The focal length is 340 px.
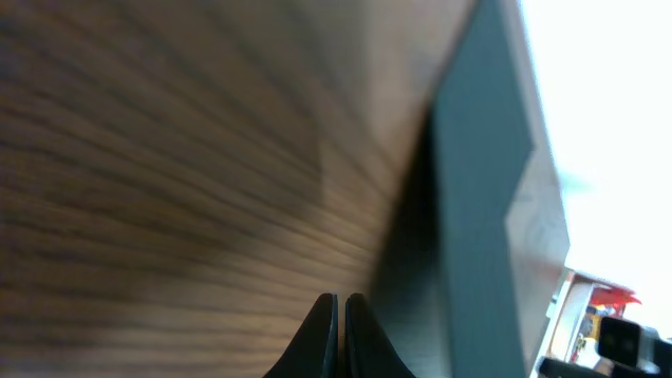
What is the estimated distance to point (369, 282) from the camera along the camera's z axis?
0.557 feet

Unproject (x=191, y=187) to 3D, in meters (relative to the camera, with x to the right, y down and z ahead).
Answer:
(-0.038, 0.000, 0.090)

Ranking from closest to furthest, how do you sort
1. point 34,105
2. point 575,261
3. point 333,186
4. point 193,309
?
1. point 34,105
2. point 193,309
3. point 333,186
4. point 575,261

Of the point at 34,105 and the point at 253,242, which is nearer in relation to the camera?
the point at 34,105

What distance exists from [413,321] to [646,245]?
680 mm

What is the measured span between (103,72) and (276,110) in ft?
0.147

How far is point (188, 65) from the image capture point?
82 millimetres

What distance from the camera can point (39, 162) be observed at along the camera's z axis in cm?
6.6

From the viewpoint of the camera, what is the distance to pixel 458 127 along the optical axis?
0.620ft

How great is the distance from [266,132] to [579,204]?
2.111ft

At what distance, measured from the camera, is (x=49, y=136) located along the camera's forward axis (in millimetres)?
66

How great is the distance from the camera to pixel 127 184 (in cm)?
7.9

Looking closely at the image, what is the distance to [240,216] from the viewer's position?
0.341 feet

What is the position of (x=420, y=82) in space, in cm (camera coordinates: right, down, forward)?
(3.9, -4.9, 15.7)

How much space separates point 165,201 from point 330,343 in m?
0.053

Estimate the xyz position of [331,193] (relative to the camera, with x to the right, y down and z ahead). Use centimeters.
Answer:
(-0.2, 0.2, 13.2)

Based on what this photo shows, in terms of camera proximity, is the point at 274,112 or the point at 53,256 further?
the point at 274,112

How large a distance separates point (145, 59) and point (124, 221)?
37mm

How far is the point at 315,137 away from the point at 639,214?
2.043 ft

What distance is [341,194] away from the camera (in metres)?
0.136

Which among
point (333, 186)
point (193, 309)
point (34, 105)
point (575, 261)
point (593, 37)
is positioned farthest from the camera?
point (575, 261)

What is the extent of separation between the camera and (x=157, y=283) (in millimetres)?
90

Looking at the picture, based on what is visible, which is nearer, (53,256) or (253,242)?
(53,256)
